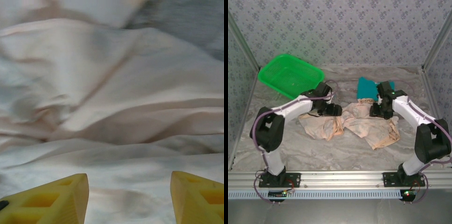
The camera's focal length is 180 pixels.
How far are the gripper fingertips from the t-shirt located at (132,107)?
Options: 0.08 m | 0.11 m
0.08 m
